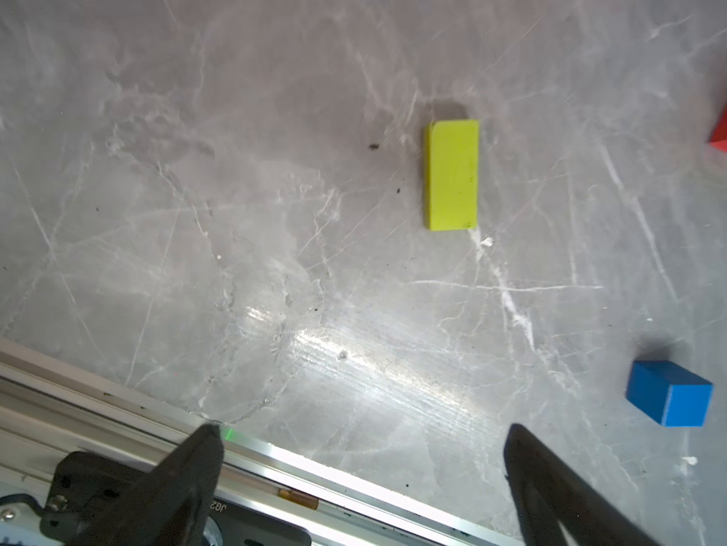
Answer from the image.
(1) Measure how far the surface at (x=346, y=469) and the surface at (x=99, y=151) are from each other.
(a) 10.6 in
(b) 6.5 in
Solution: a
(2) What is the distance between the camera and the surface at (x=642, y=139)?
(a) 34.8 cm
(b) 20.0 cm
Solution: b
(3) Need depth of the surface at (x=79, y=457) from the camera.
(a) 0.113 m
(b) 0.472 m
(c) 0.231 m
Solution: c
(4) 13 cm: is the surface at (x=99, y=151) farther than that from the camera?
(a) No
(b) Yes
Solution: b
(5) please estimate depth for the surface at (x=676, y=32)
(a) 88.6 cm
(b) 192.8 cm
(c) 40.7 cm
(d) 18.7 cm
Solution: d
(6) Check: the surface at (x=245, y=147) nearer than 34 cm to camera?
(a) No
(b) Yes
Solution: b
